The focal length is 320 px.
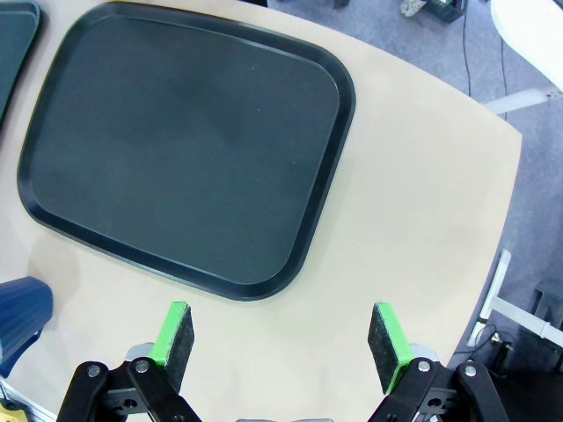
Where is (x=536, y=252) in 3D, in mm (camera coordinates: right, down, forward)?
(1417, 182, 1361)

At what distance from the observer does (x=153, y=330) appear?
32.0cm

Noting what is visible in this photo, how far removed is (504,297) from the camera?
1.370 meters

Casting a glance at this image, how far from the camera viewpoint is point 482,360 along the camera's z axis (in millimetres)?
1372

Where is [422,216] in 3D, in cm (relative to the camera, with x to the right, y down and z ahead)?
(15.6, -0.4, 33.1)

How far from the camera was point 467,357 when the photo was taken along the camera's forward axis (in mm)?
1365

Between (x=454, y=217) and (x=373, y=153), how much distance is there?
12.6 centimetres

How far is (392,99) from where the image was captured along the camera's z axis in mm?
316

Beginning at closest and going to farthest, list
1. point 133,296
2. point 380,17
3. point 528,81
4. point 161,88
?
point 161,88, point 133,296, point 380,17, point 528,81

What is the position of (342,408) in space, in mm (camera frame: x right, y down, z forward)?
(76, 238, 348)

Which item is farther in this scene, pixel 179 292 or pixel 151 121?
pixel 179 292

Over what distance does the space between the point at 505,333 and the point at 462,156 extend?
1.620 m

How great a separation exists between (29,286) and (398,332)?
37.5 cm

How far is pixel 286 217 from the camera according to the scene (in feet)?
1.035

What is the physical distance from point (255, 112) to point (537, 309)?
1.921 meters

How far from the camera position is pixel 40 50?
276 mm

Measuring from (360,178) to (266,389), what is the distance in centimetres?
26.1

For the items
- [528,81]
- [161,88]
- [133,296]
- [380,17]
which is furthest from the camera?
[528,81]

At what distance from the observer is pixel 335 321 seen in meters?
0.334

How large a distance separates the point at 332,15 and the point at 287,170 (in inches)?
47.09

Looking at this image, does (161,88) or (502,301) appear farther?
(502,301)

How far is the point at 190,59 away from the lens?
0.965 ft

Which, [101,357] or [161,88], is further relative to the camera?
[101,357]
